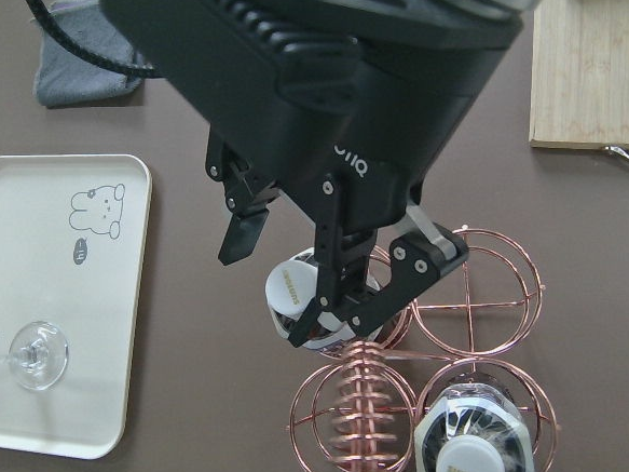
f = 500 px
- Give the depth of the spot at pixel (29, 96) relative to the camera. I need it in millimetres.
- Maybe 590 millimetres.
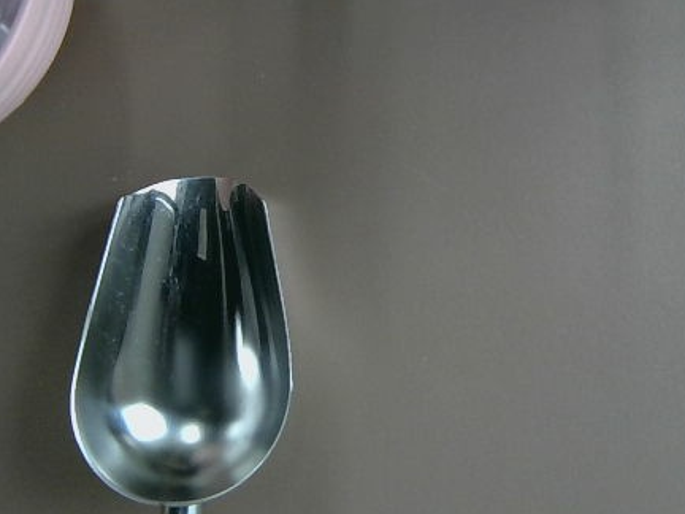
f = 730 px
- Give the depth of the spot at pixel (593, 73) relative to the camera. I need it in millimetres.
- Maybe 351 millimetres.
